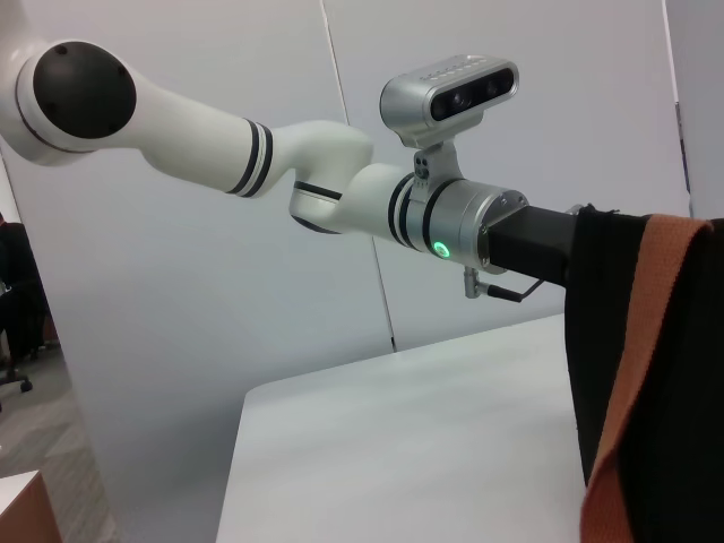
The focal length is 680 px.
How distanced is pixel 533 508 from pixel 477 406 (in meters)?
0.187

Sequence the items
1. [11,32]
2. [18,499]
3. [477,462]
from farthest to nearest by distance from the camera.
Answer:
[18,499]
[477,462]
[11,32]

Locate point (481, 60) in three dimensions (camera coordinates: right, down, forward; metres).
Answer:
(0.071, -0.135, 0.438)

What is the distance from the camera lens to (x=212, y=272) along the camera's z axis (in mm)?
829

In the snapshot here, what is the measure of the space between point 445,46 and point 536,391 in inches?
16.93

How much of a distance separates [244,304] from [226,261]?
5.7 centimetres

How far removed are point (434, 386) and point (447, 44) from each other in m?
0.410

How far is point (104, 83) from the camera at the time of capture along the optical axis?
42.0 centimetres

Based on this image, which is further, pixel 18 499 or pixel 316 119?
pixel 18 499

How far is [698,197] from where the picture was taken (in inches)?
34.55

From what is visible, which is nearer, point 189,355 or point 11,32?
point 11,32

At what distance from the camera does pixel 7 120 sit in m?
0.423

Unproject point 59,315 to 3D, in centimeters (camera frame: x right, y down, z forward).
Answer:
(-36.6, 5.0, 81.4)

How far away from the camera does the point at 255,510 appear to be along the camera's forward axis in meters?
0.520

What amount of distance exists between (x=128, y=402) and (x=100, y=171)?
0.278m

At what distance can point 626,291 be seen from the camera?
309 millimetres

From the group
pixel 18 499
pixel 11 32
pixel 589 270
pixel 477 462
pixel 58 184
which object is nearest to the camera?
pixel 589 270

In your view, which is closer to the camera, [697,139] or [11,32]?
[11,32]

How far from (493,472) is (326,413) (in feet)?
0.747

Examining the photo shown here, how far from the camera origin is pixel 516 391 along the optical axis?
65.1cm

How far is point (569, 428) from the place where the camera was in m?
0.556

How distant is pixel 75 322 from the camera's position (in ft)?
2.679

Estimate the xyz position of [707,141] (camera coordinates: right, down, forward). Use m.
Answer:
(0.413, -0.160, 0.846)
